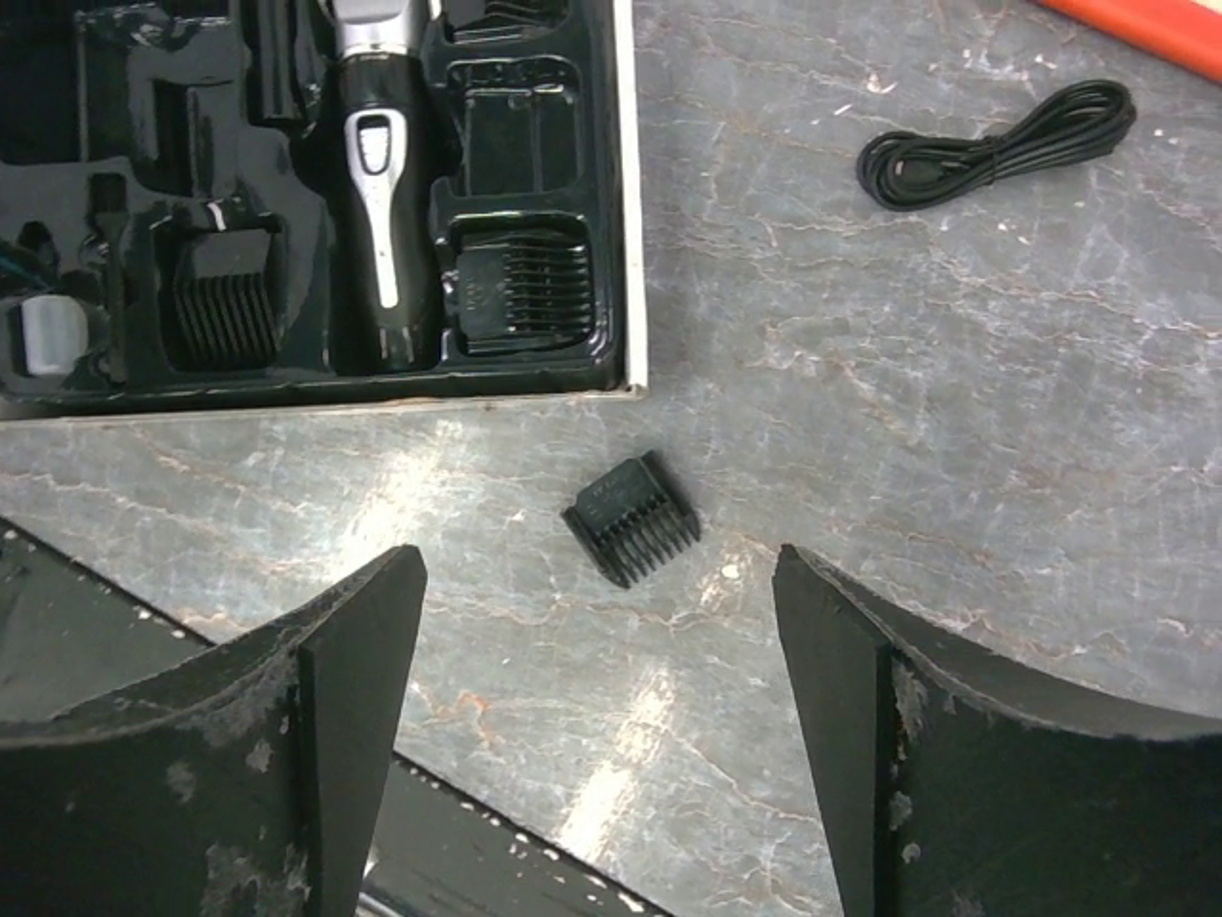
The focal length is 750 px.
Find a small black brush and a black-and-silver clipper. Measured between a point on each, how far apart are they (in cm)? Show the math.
Small black brush: at (107, 190), depth ~ 29.5 cm
Black-and-silver clipper: at (384, 94), depth ~ 29.1 cm
Gap across the image ~ 11.8 cm
Depth gap = 29.5 - 29.1 = 0.4 cm
Total distance = sqrt(gap across the image**2 + depth gap**2) = sqrt(11.8**2 + 0.4**2) = 11.8 cm
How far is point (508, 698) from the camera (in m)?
0.342
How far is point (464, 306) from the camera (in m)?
0.295
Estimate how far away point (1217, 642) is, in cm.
32.5
